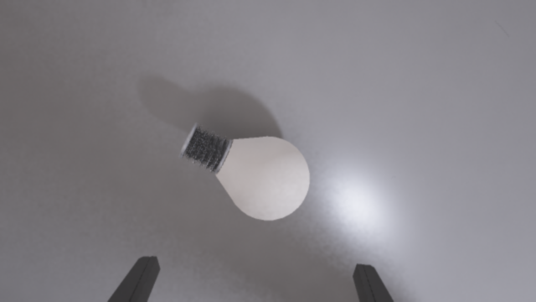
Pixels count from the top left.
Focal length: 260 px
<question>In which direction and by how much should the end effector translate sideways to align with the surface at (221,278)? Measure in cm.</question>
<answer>left 4.1</answer>
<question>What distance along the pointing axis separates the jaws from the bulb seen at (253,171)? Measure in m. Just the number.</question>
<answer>0.064</answer>
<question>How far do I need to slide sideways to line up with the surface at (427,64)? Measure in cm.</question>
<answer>right 11.9</answer>
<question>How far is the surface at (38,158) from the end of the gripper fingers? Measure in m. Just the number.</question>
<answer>0.190</answer>
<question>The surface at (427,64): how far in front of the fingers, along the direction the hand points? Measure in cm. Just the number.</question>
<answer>13.8</answer>
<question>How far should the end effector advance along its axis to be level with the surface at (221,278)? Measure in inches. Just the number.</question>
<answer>3.3</answer>
